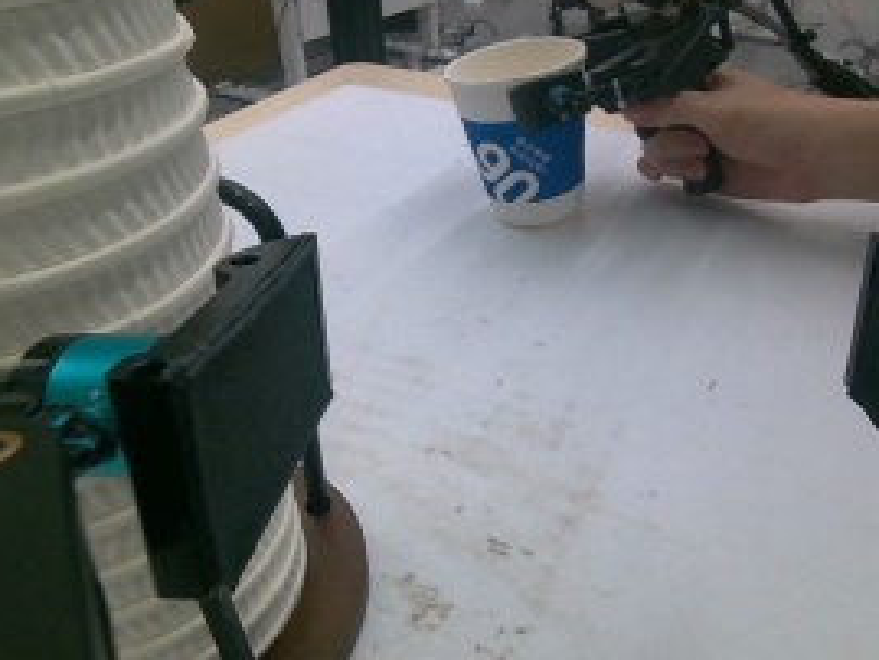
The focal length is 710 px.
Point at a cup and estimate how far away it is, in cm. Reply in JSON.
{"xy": [527, 161], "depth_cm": 39.6}
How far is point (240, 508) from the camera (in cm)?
7.8
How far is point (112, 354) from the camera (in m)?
0.081
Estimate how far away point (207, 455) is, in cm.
7.1
